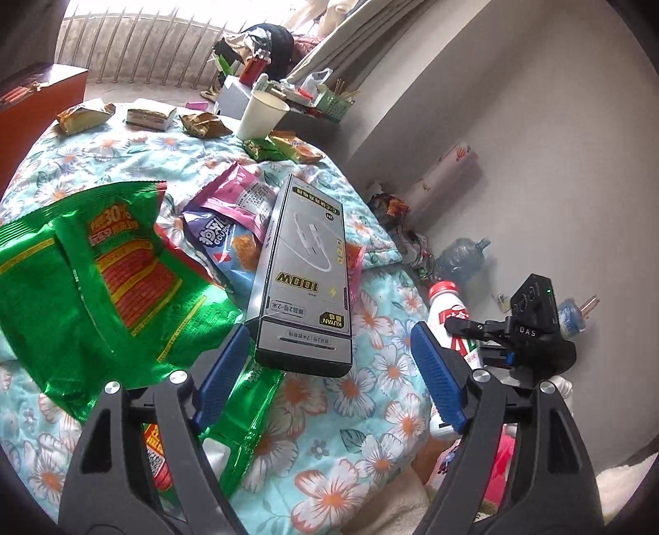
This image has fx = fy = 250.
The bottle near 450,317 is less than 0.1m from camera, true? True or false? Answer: False.
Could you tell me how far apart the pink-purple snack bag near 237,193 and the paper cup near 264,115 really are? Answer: 189mm.
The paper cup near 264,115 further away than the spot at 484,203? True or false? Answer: False.
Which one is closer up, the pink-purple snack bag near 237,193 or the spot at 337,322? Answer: The spot at 337,322.
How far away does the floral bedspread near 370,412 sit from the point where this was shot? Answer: 219mm.
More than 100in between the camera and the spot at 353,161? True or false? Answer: False.
